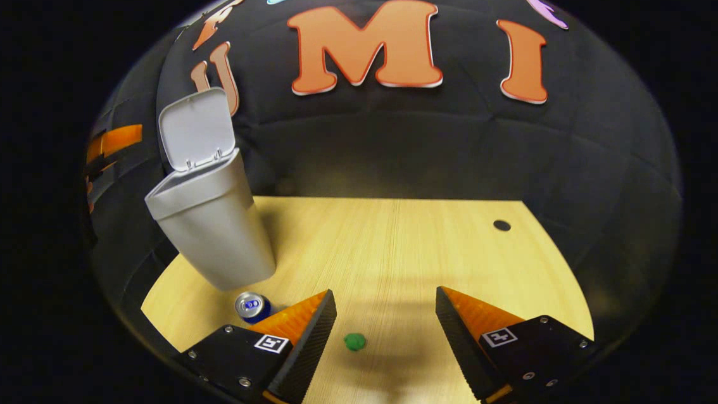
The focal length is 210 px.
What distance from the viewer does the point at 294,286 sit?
1.197ft

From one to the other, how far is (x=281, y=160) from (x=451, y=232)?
538 mm

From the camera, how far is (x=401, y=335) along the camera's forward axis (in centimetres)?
25.2

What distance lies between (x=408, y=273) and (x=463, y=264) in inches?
4.73

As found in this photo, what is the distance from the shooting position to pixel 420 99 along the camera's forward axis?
41.9 centimetres

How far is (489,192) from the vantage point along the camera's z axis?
533 mm

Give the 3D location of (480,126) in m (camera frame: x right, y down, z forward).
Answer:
(0.306, -0.222, 0.422)

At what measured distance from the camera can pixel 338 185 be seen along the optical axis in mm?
629

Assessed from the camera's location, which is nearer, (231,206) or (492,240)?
(231,206)

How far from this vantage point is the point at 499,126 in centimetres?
40.5

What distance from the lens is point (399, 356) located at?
0.217 meters

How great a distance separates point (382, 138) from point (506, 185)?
1.346 feet

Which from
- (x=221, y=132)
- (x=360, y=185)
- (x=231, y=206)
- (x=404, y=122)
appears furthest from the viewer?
(x=360, y=185)

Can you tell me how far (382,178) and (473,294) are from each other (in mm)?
419

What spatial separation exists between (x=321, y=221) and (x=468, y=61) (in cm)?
61.3

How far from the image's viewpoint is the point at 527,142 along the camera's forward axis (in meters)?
0.402

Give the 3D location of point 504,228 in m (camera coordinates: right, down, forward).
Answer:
(0.377, 0.080, 0.432)

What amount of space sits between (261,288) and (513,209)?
713 millimetres

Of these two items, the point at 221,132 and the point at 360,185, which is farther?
the point at 360,185

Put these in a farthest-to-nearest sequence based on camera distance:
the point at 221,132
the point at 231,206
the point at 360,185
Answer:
the point at 360,185
the point at 221,132
the point at 231,206

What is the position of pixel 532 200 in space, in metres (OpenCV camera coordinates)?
(0.571, -0.007, 0.500)

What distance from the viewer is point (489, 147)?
1.472 ft

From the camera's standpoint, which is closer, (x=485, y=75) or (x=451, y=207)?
(x=485, y=75)
